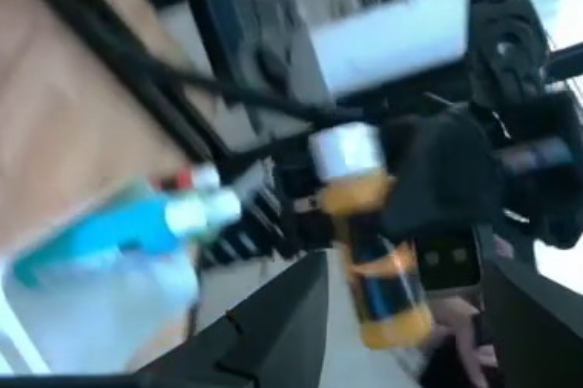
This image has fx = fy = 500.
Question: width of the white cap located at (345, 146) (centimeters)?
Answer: 2.9 cm

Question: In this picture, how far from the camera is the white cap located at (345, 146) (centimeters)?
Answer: 21.7 cm

